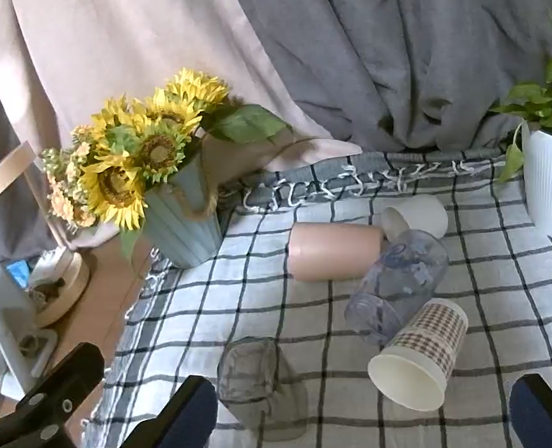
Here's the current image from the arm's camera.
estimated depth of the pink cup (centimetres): 44.7
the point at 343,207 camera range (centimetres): 58.9
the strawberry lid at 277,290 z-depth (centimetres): strawberry lid not found
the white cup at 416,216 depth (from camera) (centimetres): 43.6
